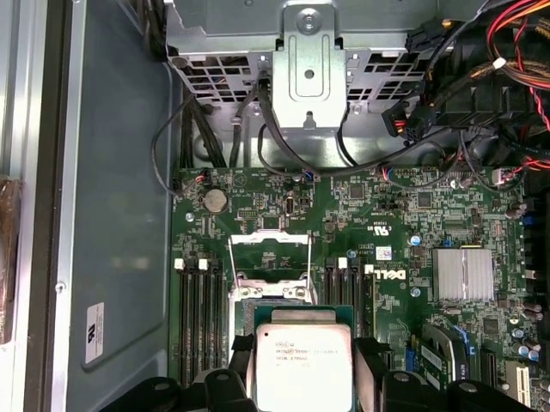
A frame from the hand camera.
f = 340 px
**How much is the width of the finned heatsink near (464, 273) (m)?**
I'd put it at 0.047 m.

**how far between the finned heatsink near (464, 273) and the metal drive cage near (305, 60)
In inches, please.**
About 8.2 in, straight-line.

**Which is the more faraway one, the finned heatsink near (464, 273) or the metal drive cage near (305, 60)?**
The finned heatsink is the more distant one.

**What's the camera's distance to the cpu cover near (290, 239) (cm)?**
The depth is 29.5 cm.

